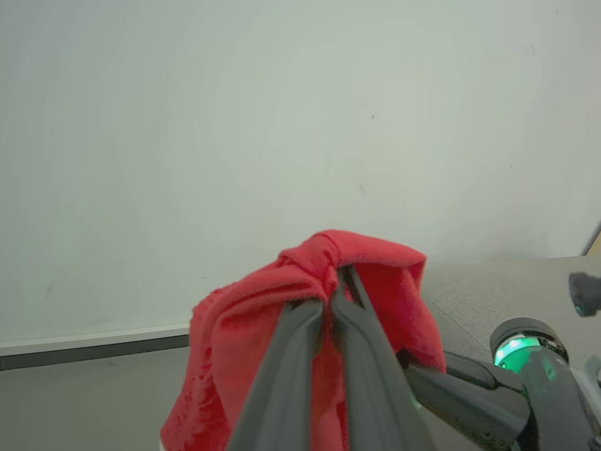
* **the spot at [16, 209] z distance from camera:** 20.1 inches.
* **the spot at [189, 222] camera distance:** 24.7 inches.
* **the spot at [278, 149] distance from lens:** 25.0 inches.
* **the spot at [32, 338] depth from viewpoint:** 23.8 inches.
* **the spot at [256, 58] depth value:** 21.8 inches.
* **depth diff the spot at [430, 109] - the spot at [451, 304]:** 7.6 inches.
